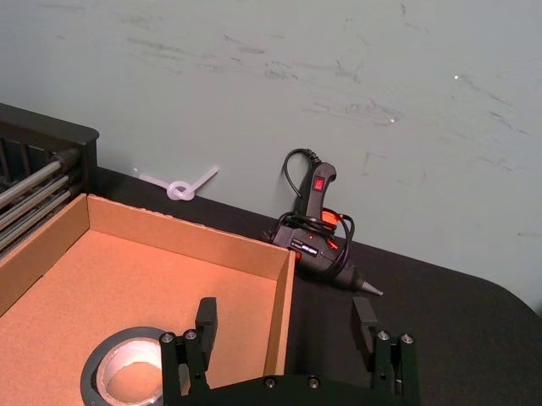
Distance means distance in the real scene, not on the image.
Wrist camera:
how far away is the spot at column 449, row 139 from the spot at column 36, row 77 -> 17.4 inches
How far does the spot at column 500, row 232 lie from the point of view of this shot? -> 14.3 inches
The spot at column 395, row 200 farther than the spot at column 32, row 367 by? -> 6.0 inches
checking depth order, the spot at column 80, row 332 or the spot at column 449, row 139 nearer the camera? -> The spot at column 80, row 332
